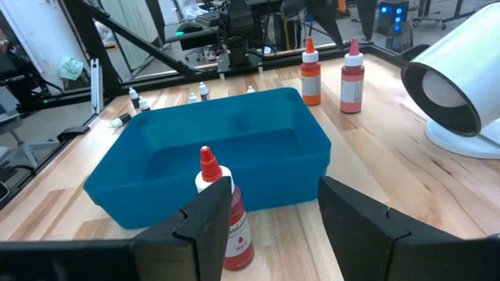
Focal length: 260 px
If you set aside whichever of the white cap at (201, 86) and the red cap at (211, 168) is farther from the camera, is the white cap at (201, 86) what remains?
no
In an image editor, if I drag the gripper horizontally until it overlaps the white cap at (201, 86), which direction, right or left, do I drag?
left
